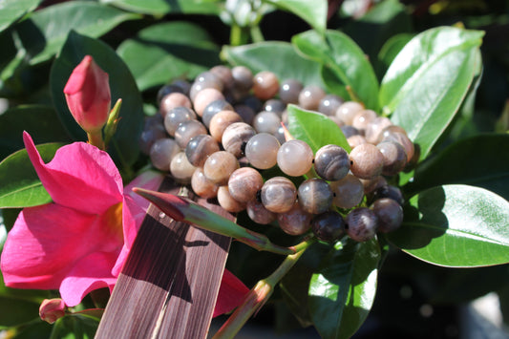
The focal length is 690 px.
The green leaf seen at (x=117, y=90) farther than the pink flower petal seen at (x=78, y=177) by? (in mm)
35 mm.

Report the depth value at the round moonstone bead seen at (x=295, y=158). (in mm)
163 mm.

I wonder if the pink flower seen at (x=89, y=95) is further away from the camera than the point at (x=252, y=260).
No.

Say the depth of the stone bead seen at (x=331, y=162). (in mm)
161 mm.

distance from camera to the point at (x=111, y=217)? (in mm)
174 mm.

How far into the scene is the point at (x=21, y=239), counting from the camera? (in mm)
162 mm.

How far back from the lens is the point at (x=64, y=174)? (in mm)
159 mm.

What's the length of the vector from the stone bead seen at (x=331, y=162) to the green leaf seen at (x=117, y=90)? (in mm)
70 mm.

